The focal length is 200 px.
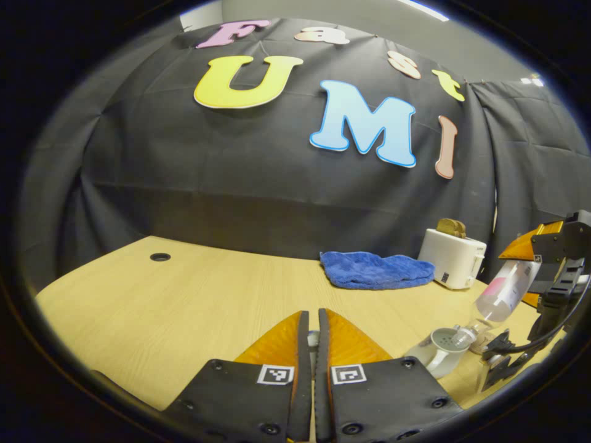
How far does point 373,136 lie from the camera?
1.764 ft

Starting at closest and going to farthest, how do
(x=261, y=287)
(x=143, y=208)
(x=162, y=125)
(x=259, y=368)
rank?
1. (x=259, y=368)
2. (x=261, y=287)
3. (x=162, y=125)
4. (x=143, y=208)

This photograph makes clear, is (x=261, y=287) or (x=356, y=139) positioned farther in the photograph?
(x=356, y=139)

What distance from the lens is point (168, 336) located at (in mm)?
168

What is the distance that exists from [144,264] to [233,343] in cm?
31.9

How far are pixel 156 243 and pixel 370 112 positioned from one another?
0.83 metres

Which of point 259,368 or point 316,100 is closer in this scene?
point 259,368

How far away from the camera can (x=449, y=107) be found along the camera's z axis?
55.0 cm

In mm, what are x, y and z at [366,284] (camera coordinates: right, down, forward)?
(162, 164, 409)

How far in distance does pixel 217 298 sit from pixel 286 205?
338 mm

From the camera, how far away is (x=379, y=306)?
0.33 meters

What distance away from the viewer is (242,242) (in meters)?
0.56

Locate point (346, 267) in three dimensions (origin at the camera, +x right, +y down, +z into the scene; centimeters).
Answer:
(12.7, 13.3, 47.2)

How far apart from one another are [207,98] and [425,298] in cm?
85.5

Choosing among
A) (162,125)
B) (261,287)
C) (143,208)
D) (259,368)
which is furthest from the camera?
(143,208)

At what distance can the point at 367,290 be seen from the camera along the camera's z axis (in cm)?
40.4

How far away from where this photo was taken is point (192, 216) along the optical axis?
0.53 m

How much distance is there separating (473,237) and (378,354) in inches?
36.22

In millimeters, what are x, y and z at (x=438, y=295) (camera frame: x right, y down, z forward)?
(362, 212, 370)

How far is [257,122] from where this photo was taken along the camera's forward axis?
0.50 m

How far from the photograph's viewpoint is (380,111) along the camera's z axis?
0.53 m

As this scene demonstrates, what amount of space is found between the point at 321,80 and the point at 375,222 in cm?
58.2

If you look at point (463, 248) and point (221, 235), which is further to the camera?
point (221, 235)
